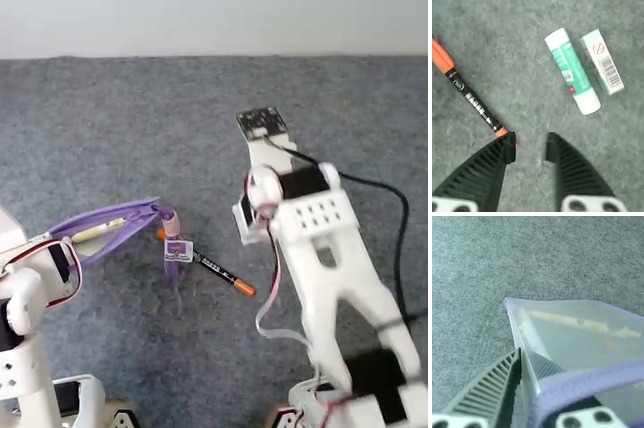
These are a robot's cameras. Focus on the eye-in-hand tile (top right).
Please report the distance between the lens and the boxed eraser at (601, 61). Answer: ~7.2 inches
what is distance of the spot at (617, 160) to the camera Answer: ~8.6 inches
How far away does the spot at (575, 105) sit from the point where this was shot? Answer: ~8.1 inches
Give me the range from the camera to the green-and-white glue stick at (572, 71). Answer: ~7.2 inches
Determine whether the spot at (618, 18) is positioned at a distance of less than 4 inches from the camera. Yes or no? Answer: No
What's the 3D distance the green-and-white glue stick at (572, 71) to the spot at (627, 77)? Answer: ~2.4 inches
Say the depth of the spot at (597, 30). Answer: ~7.1 inches
